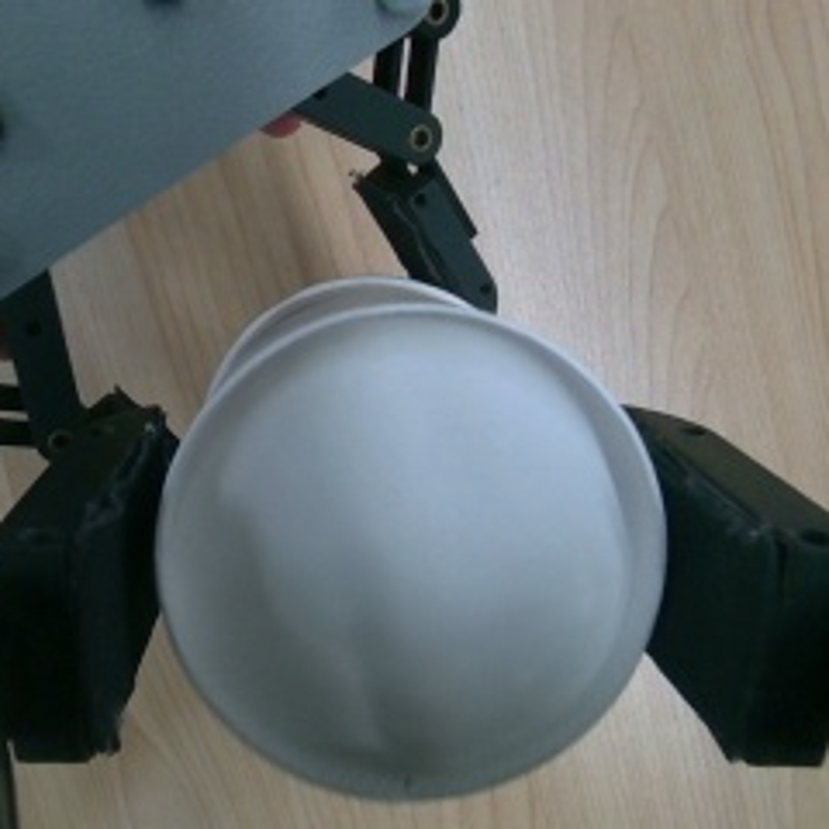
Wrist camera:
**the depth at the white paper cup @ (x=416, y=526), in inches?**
~3.1 in

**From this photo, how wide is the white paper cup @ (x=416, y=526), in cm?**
~5.4 cm

